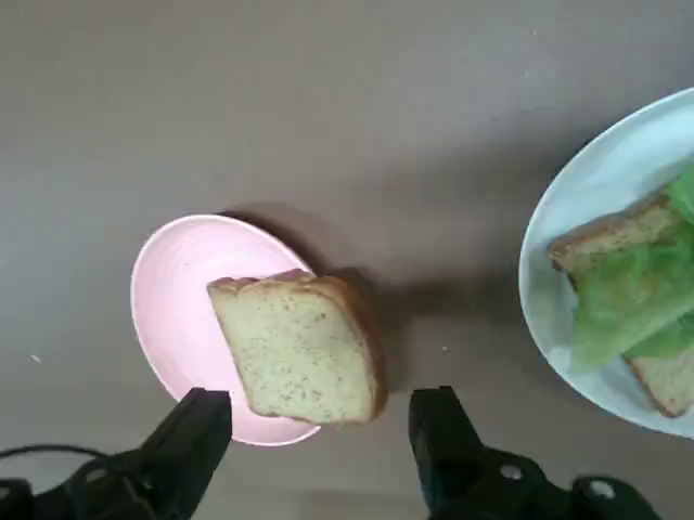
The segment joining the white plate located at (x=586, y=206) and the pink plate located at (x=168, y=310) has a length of 32.7cm.
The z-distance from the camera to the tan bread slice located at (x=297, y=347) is 28.5cm.
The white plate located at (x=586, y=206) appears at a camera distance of 22.7cm.
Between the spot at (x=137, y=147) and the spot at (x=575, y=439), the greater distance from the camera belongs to the spot at (x=137, y=147).
